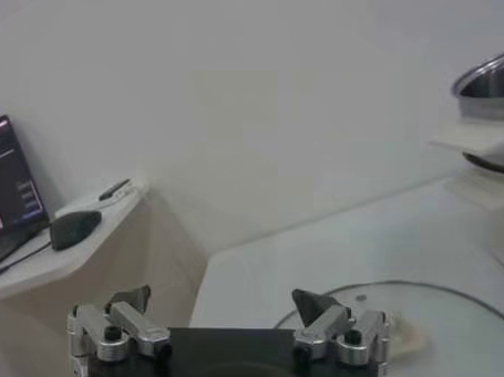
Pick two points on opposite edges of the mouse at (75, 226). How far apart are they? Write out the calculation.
Physical size ≈ 9.0 cm
Edges: (51, 239), (101, 214)
Size in pixels = √((101 − 51)² + (239 − 214)²) = 56 px
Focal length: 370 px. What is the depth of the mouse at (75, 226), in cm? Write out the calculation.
Depth = focal length × physical size ÷ size in pixels = 370 × 9.0 ÷ 56 = 59.5 cm
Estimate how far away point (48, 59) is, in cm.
72.9
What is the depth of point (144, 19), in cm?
67.2
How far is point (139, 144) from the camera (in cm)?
76.1
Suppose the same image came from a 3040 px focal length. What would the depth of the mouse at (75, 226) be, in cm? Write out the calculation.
Depth = focal length × physical size ÷ size in pixels = 3040 × 9.0 ÷ 56 = 488.6 cm
